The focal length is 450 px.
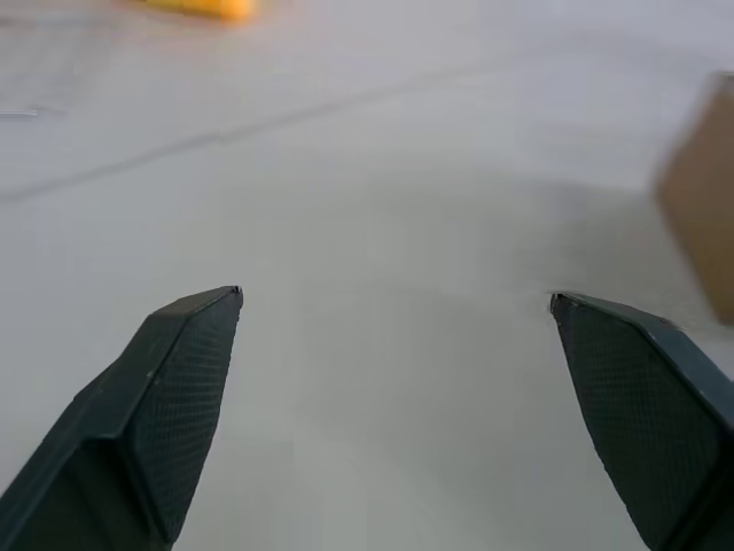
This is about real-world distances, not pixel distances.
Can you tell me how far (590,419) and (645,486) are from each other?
0.018 m

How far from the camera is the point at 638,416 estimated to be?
2.77 inches

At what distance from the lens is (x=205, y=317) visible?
8.1 cm

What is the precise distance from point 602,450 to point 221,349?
74 mm

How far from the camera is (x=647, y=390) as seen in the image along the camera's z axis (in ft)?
0.223

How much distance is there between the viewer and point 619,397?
0.248 ft

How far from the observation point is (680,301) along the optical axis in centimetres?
20.6

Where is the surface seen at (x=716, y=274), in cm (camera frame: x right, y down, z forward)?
(15.7, -0.1, 20.0)

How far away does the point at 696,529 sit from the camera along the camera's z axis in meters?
0.060

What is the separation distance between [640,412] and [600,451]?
0.016m

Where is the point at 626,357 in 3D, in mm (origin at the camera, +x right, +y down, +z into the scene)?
(43, 13, 73)

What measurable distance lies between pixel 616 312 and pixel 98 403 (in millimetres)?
82

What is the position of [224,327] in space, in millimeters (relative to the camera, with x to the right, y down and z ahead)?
(-29, 10, 92)

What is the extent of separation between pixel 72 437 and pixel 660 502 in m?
0.081

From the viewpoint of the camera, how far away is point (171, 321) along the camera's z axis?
7.3 cm

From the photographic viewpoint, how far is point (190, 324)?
0.243 feet

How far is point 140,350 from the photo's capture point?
0.066m

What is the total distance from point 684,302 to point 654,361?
0.173m
